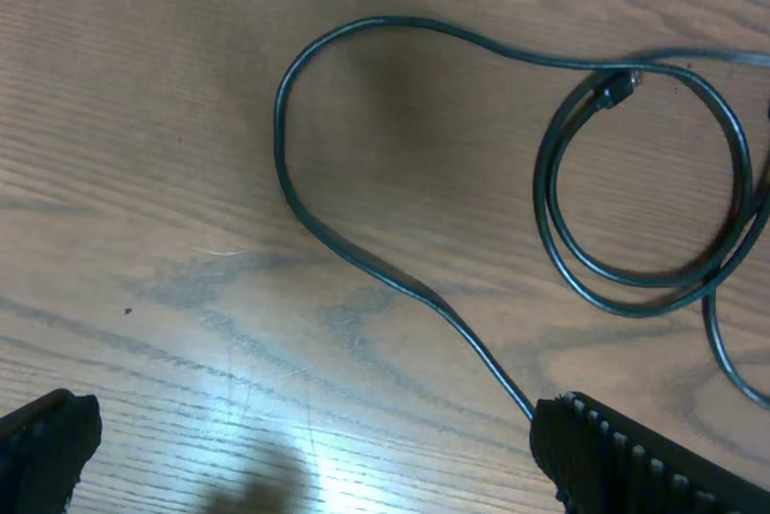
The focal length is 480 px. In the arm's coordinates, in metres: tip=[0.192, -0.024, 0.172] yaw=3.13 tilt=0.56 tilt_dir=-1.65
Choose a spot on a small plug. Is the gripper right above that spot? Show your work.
Small plug: at (618, 88)
Going straight down, the gripper lands at: (304, 341)
Error right in the image ≈ 0.191 m
Error up in the image ≈ 0.154 m
Image right, in the arm's axes = (cos(yaw), sin(yaw)) = (cos(3.13), sin(3.13)) = (-1.000, 0.012)
Image up, in the arm's axes = (-sin(yaw), cos(yaw)) = (-0.012, -1.000)
Move = error right · image right + error up · image up = 0.191 · (-1.000, 0.012) + 0.154 · (-0.012, -1.000) = (-0.193, -0.152) m
Target = tip + move = (0.192, -0.024) + (-0.193, -0.152) = (-0.001, -0.176) m
Length of the move = √((-0.193)² + (-0.152)²) = 0.246 m
Lined up (within 0.02 m)? 0.246 ≥ 0.02, so no
